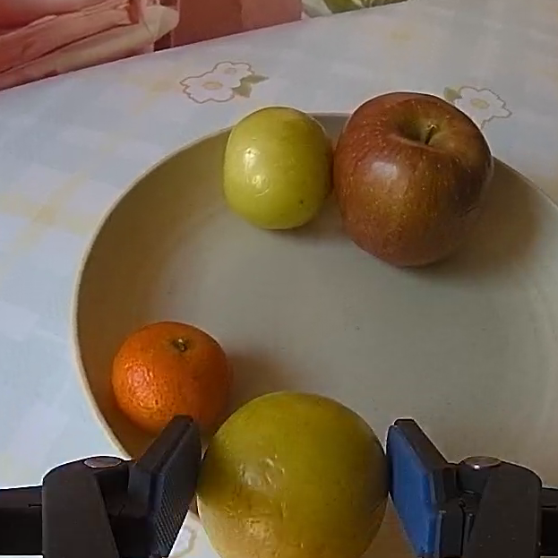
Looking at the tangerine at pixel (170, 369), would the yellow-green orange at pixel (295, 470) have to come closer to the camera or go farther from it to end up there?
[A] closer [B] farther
[B]
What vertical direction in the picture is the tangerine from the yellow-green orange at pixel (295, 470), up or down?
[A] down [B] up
[B]
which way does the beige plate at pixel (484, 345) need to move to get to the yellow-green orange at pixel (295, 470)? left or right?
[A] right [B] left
[B]
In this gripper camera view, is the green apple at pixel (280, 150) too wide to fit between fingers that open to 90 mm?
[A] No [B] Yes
[A]
